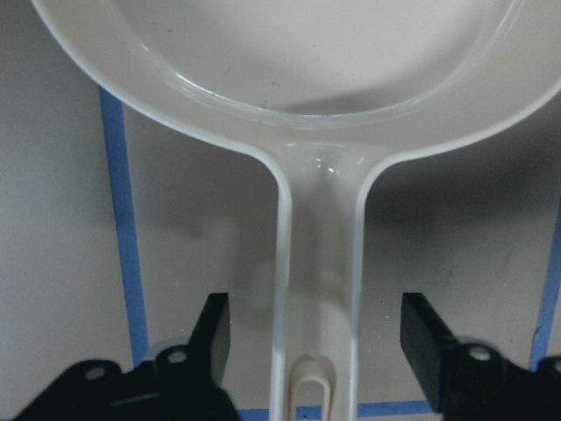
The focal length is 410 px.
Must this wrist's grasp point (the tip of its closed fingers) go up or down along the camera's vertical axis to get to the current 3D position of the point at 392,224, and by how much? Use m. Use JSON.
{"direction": "up", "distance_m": 0.031}

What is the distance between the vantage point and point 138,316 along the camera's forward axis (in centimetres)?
22.4

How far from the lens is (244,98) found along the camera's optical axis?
19.7 centimetres

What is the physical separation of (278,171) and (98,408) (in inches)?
3.98

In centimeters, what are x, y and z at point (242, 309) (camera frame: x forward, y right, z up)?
(22.8, -2.5, -5.5)

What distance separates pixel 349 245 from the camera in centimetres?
17.3

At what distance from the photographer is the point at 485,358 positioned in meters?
0.103

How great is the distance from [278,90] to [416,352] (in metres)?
0.130

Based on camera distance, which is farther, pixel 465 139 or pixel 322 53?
pixel 322 53

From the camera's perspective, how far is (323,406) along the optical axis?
0.177m

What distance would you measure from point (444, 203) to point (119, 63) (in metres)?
0.172

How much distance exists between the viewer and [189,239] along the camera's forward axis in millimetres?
215

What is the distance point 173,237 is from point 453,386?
162mm

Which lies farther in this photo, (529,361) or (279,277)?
(529,361)

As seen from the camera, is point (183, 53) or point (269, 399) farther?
point (269, 399)

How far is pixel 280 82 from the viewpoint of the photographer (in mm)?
196

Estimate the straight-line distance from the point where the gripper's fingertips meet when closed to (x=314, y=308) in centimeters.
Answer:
1.6

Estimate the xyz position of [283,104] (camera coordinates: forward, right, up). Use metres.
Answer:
(0.199, -0.002, 0.051)

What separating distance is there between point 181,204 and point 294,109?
7.5 cm

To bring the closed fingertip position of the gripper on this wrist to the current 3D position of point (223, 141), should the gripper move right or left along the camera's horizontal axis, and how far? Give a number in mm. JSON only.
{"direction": "left", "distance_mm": 36}

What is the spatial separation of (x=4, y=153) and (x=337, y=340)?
17.9cm

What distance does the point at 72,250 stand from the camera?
0.695 feet

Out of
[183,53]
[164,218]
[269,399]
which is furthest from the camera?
[269,399]

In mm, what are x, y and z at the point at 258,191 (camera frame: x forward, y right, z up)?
(211, -15, 9)

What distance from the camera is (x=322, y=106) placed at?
0.201m

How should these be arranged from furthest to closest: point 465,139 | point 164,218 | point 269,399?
point 269,399 → point 164,218 → point 465,139

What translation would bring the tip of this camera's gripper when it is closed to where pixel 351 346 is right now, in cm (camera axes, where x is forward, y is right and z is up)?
(1.6, 1.6, -2.0)
